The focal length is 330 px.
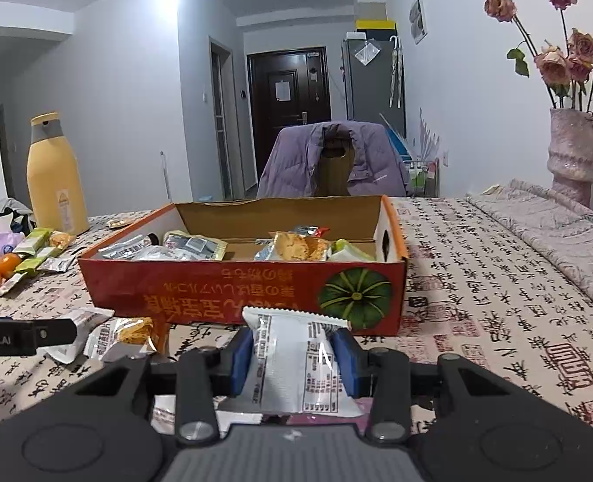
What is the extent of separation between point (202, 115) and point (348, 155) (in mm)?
2398

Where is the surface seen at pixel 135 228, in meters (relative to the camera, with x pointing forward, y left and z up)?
(0.402, 0.216, 0.019)

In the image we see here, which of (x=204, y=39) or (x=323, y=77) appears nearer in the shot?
(x=204, y=39)

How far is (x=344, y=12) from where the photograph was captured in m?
3.759

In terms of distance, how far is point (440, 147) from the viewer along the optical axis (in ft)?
6.127

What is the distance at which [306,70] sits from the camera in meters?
4.404

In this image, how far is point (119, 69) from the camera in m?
2.514

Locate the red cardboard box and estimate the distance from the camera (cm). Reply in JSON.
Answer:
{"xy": [245, 288], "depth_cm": 26.5}

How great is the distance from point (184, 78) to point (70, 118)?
4.593 ft

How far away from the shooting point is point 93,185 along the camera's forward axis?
293.7 centimetres

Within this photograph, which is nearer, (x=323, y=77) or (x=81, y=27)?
(x=81, y=27)

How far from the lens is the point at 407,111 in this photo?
8.977 ft

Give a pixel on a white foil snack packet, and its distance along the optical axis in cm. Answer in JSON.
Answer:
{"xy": [293, 369], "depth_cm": 11.4}

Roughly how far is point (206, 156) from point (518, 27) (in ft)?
10.391

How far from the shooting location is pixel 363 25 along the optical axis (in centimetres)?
276.2

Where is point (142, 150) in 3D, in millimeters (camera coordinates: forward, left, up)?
(2779, 1463, 882)

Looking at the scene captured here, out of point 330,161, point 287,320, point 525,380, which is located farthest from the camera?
point 330,161

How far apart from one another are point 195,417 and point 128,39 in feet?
11.386

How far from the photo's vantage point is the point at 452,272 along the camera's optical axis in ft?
1.184
